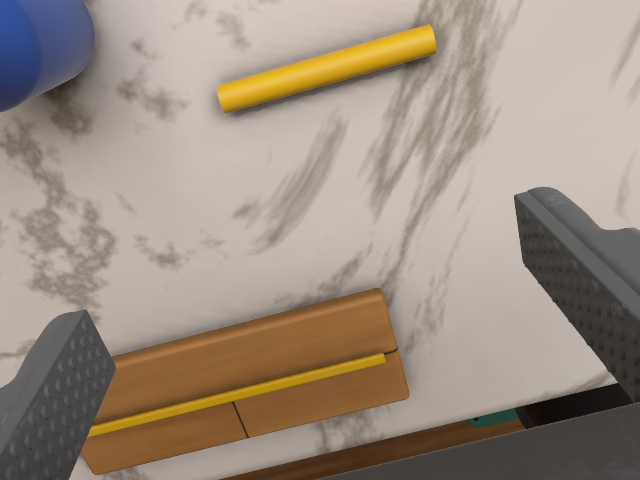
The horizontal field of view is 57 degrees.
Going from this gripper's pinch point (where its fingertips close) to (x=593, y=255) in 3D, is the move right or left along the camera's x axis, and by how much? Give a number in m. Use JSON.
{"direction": "right", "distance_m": 0.056}

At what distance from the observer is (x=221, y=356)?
1.289 ft

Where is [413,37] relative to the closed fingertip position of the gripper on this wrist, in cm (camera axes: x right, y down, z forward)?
(5.4, -11.9, 16.1)

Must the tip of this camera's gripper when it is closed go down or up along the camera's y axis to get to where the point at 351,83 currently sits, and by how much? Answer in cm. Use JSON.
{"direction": "up", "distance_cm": 10.1}

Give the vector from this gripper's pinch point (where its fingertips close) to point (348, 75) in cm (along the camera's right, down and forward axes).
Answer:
(1.9, -10.1, 16.8)

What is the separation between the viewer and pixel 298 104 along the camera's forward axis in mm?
339

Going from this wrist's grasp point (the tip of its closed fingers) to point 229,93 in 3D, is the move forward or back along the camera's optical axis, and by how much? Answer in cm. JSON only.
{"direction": "forward", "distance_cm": 16.8}

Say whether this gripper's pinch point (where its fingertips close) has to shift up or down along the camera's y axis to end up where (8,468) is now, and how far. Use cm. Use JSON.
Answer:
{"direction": "down", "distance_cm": 3.0}

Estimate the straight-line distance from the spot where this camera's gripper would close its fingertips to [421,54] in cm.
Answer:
20.8

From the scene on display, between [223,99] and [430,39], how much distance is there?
11.5 centimetres

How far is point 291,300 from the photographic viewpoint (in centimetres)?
39.4

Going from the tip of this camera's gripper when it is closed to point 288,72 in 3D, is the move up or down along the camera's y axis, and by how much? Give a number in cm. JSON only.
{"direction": "up", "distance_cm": 10.2}

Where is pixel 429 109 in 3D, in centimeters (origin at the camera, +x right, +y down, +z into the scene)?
(6.4, -7.6, 34.4)

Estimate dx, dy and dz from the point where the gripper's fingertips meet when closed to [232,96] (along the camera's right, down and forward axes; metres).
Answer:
(-0.044, -0.090, 0.168)

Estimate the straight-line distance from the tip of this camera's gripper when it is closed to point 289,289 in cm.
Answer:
23.9

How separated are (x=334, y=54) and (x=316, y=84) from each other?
1.8cm

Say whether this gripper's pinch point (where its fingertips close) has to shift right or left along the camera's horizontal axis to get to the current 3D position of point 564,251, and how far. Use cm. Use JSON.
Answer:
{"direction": "right", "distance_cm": 5.3}

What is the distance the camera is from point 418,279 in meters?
0.392

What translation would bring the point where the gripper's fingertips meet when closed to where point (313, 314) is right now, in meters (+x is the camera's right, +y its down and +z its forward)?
(0.000, 0.037, 0.231)
